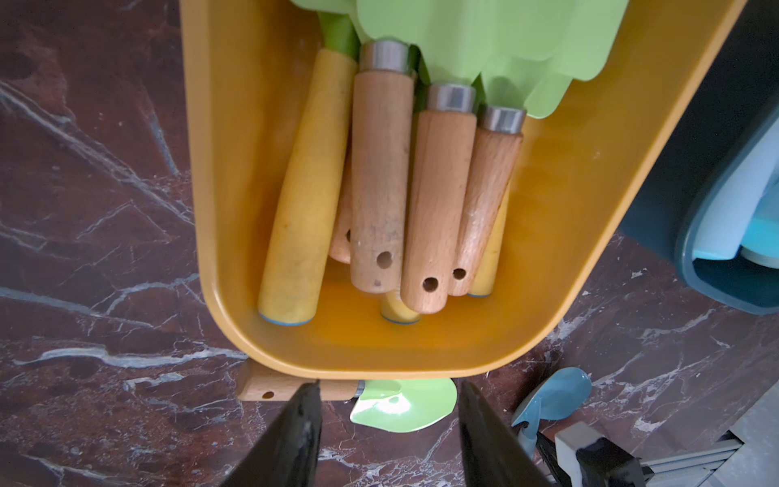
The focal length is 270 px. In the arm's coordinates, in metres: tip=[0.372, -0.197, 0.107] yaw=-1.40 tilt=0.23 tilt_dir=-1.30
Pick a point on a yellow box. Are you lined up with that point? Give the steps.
Yellow box: pixel (590, 151)
Where the gripper would land: (355, 259)
Error right in the image ≈ 0.112 m
Error up in the image ≈ 0.067 m
Image right, in the arm's axes = (cos(yaw), sin(yaw)) = (cos(-1.40), sin(-1.40)) = (0.170, -0.985)
Image up, in the arm's axes = (-sin(yaw), cos(yaw)) = (0.985, 0.170)
Move = error right * image right + error up * image up = 0.112 * (0.170, -0.985) + 0.067 * (0.985, 0.170) = (0.085, -0.099) m
New position = tip + move = (0.372, -0.197) + (0.085, -0.099) = (0.457, -0.296) m
Length of the move = sqrt(0.085^2 + (-0.099)^2) = 0.130 m
Lined up (within 0.02 m)? 0.130 >= 0.02, so no
